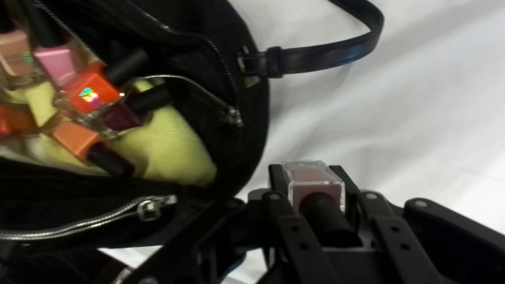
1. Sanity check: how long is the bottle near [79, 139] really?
approximately 69 mm
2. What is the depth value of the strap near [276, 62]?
approximately 170 mm
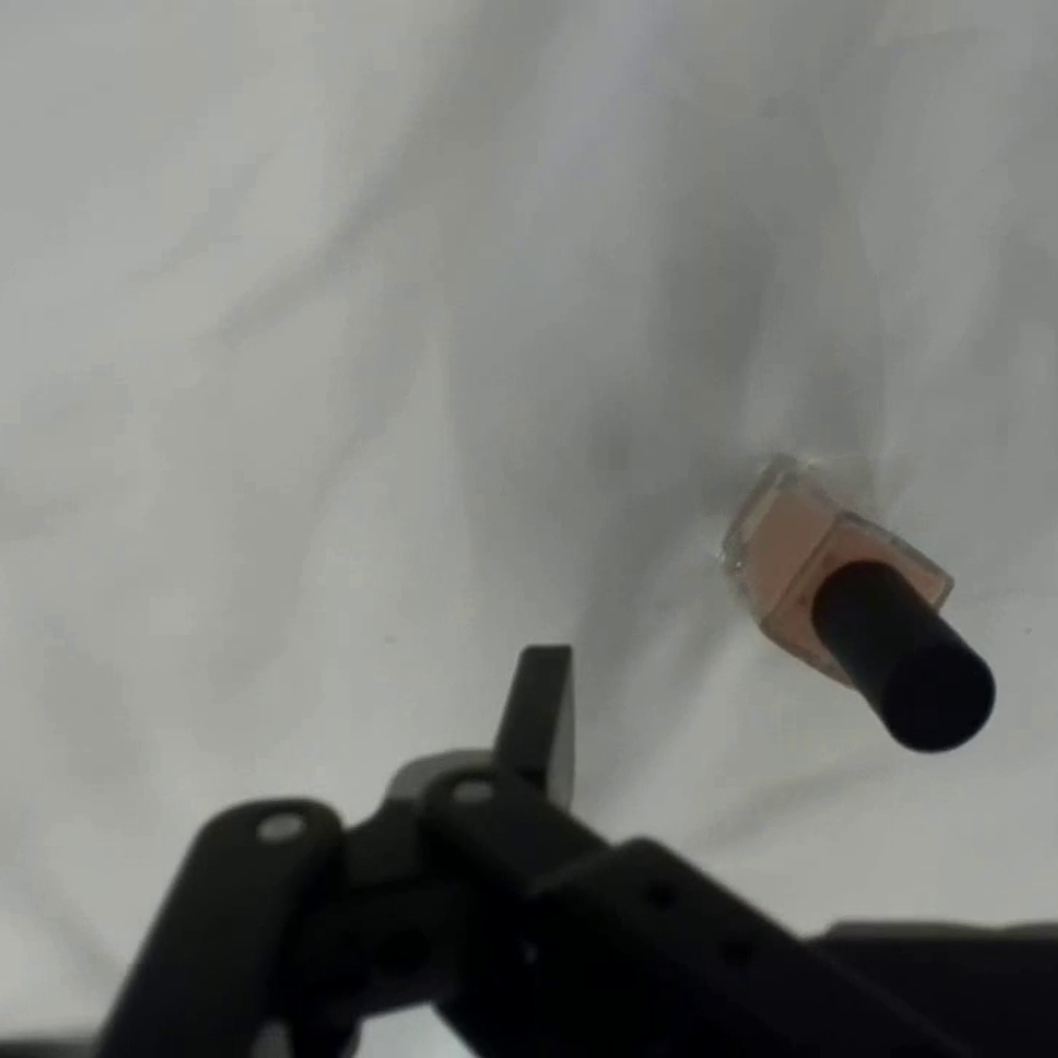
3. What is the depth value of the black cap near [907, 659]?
approximately 163 mm
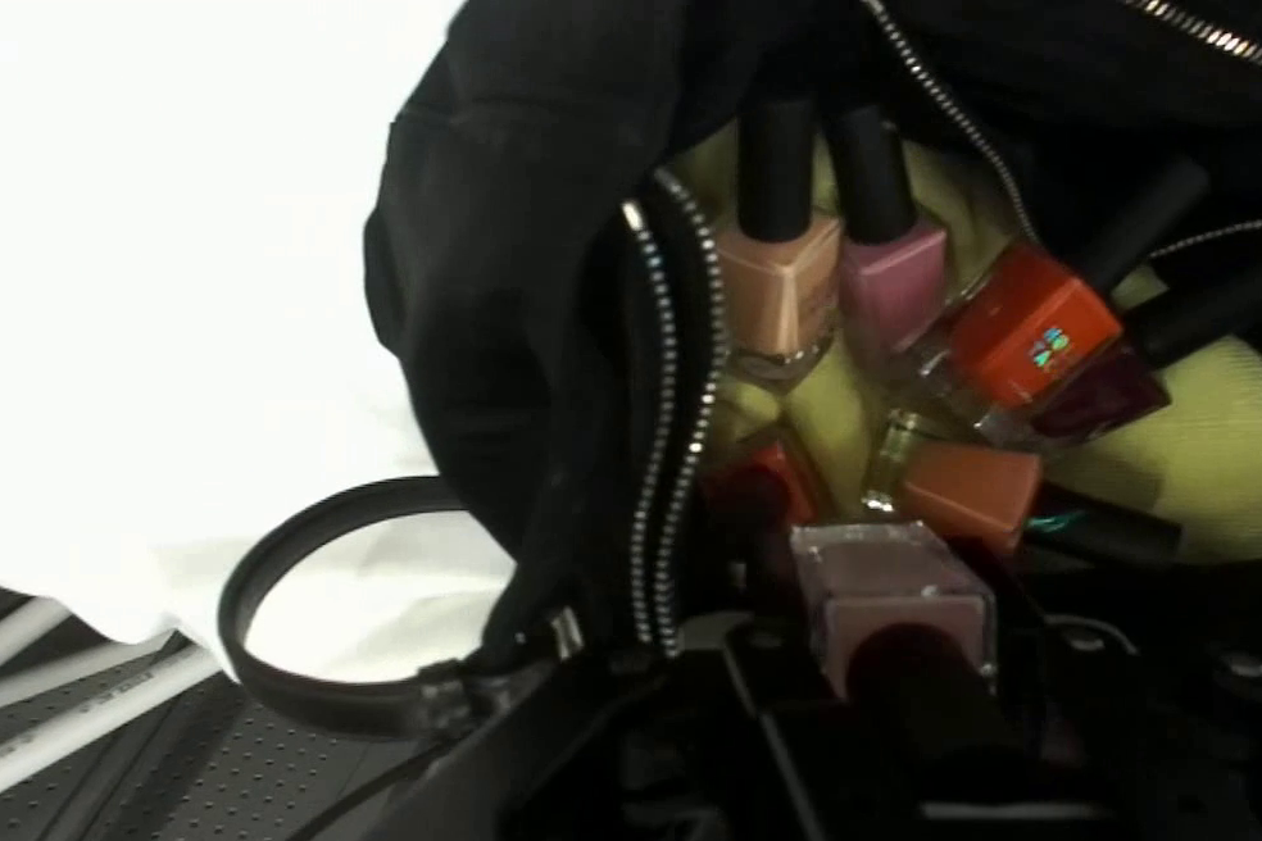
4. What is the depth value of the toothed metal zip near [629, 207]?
approximately 137 mm
